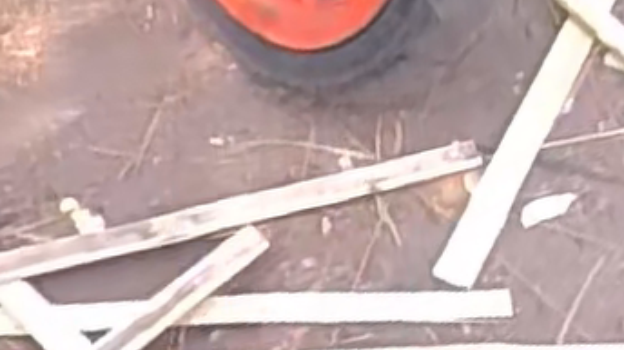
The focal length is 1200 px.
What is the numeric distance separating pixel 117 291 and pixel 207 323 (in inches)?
2.94

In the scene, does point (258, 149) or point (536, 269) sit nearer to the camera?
point (536, 269)

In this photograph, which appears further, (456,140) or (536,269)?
(456,140)

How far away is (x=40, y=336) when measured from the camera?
2.872 feet

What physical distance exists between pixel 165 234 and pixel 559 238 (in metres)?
0.300

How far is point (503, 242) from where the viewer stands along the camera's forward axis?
2.986ft

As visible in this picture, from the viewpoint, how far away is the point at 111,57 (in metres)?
1.081

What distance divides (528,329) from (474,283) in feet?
0.182

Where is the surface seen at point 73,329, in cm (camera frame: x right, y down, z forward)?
(-17.2, 11.1, 87.6)

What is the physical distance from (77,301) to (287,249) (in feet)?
0.531

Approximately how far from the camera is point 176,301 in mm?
858

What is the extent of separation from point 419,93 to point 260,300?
0.798 feet

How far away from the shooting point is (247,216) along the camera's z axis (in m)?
0.935

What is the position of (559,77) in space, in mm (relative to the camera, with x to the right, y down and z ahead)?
(212, -84, 1014)

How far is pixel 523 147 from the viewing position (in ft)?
3.188

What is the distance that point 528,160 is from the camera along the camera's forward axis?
0.964m

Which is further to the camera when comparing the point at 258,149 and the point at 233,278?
the point at 258,149

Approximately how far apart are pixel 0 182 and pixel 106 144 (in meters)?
0.089

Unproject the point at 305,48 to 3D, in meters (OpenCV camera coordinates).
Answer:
(-0.005, -0.100, 0.941)

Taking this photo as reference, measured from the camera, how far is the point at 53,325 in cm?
87.8

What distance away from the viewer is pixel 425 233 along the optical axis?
92.1 centimetres
